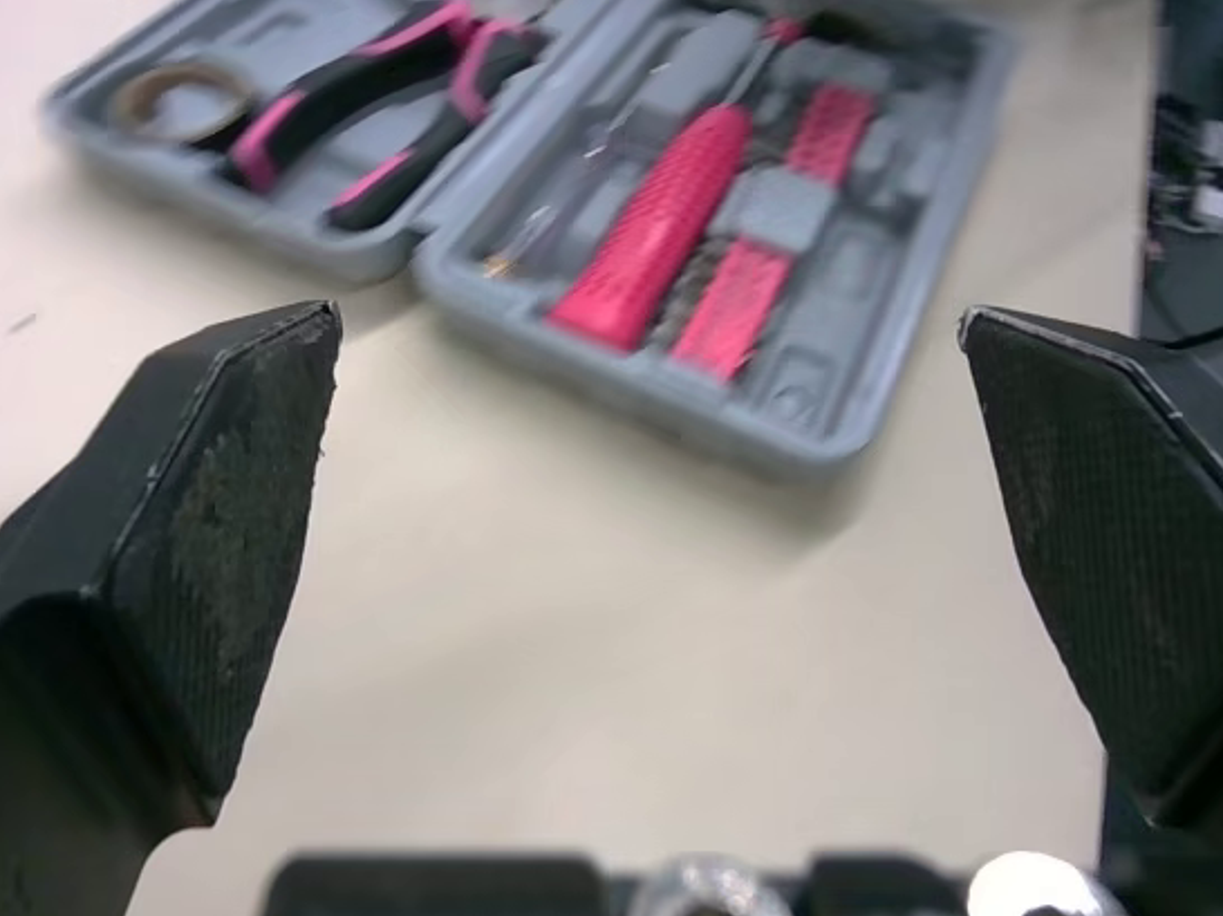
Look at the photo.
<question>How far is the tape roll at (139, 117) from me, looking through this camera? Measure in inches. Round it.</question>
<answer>It's about 10 inches away.</answer>
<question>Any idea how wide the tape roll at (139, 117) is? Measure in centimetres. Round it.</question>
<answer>roughly 4 centimetres</answer>
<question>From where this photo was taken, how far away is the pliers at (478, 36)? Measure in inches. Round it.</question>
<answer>Roughly 11 inches from the viewpoint.</answer>
